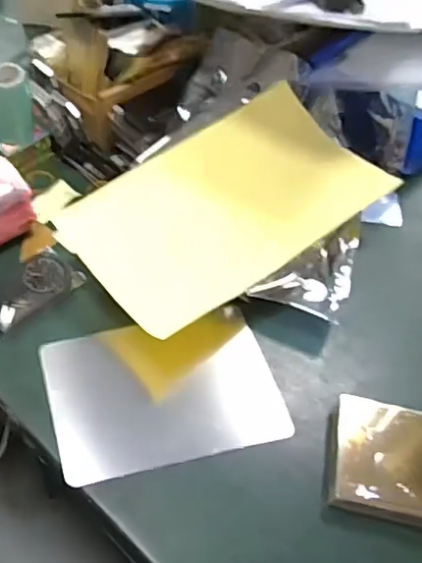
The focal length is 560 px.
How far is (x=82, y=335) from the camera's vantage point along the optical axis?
1.540ft

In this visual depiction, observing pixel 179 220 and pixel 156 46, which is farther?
pixel 156 46

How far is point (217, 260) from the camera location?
48.3cm

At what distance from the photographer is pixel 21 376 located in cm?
43.2

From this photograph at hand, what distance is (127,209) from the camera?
495mm

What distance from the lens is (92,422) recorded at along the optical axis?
1.387 feet

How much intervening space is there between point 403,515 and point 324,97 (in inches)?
16.13

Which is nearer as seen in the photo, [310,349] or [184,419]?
[184,419]

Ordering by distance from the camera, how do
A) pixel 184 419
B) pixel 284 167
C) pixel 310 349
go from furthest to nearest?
pixel 284 167
pixel 310 349
pixel 184 419

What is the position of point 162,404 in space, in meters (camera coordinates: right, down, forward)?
(-0.041, 0.101, 0.445)

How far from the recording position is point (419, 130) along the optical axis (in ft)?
1.962

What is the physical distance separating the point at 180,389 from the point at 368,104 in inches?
13.53

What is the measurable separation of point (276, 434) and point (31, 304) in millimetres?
230

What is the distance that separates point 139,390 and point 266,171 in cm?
23.2

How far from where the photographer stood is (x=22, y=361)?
441mm

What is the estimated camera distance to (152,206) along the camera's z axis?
0.502 meters

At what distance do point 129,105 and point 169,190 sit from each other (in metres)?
0.117

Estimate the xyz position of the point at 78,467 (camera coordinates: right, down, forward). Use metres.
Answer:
(-0.100, 0.139, 0.394)

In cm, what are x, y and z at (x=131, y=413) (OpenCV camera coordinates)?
(-6.5, 10.6, 43.5)

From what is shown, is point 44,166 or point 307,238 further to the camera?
point 44,166

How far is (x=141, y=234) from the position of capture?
1.592 ft

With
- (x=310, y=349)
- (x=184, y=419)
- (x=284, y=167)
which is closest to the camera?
(x=184, y=419)

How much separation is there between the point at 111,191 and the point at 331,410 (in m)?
0.258
